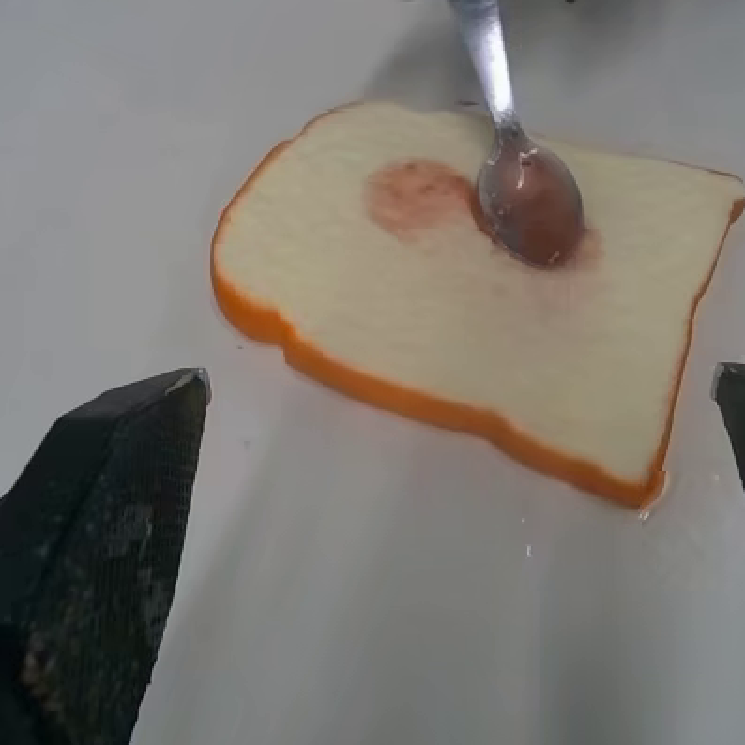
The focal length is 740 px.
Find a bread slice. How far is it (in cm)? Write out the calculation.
Pixel: (353, 263)
Edge pixels: (226, 208), (687, 343)
Size in pixels = √((687 - 226)² + (343 - 208)²) = 480 px
Actual size ≈ 13.4 cm
Depth = focal length × actual size / size in pixels = 740 × 13.4 / 480 = 20.7 cm
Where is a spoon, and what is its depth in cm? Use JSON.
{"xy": [528, 197], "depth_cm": 19.9}
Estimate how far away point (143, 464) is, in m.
0.077
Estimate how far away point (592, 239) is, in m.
0.210
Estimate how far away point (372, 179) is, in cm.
22.8
